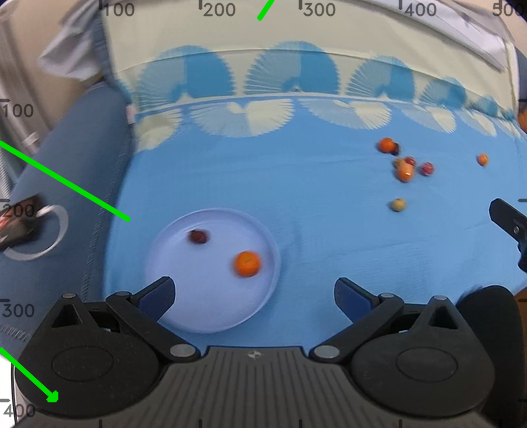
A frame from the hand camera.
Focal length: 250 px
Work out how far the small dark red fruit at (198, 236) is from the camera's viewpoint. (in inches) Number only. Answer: 14.9
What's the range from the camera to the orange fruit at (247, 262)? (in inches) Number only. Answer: 13.3
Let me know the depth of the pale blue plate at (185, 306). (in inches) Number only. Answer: 12.8
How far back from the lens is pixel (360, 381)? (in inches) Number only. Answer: 1.8
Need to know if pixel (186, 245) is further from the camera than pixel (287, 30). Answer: no
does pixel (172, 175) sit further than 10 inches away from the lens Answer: yes
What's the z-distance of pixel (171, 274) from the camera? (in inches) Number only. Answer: 13.9
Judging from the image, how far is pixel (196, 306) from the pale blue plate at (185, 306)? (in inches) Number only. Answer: 0.7
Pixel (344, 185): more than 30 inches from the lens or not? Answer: no
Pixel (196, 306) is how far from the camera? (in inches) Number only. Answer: 12.8
